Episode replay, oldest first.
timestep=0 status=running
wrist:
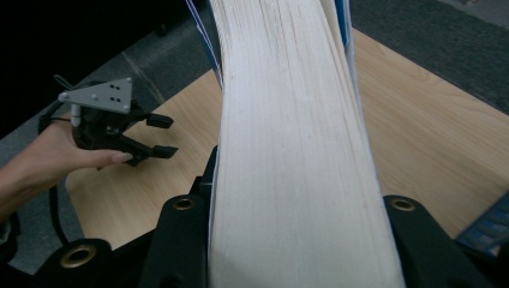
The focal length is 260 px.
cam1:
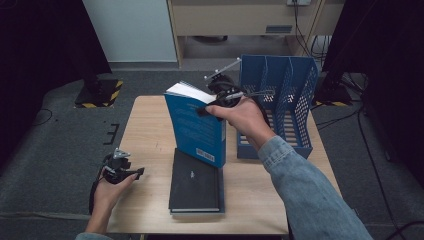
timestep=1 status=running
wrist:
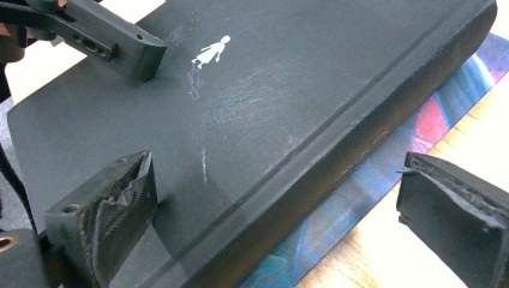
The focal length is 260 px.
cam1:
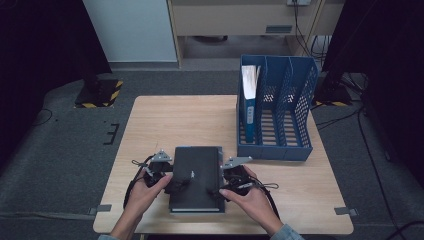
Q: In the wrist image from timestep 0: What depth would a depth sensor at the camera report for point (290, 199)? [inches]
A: 3 inches
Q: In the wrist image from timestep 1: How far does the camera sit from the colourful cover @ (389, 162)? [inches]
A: 5 inches
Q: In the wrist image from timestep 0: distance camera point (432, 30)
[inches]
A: 47 inches
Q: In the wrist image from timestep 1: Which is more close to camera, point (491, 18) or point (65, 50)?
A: point (491, 18)
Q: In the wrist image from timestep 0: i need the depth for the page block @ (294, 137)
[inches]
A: 3 inches
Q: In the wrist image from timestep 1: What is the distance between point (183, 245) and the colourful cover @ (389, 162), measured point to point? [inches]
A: 4 inches
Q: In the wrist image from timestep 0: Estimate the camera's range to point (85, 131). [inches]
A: 13 inches
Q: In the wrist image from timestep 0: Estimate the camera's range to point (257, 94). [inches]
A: 3 inches
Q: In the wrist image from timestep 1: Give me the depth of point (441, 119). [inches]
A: 5 inches
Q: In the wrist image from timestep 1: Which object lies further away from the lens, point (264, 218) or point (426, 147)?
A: point (426, 147)
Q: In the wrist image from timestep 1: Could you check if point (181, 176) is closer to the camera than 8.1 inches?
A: yep
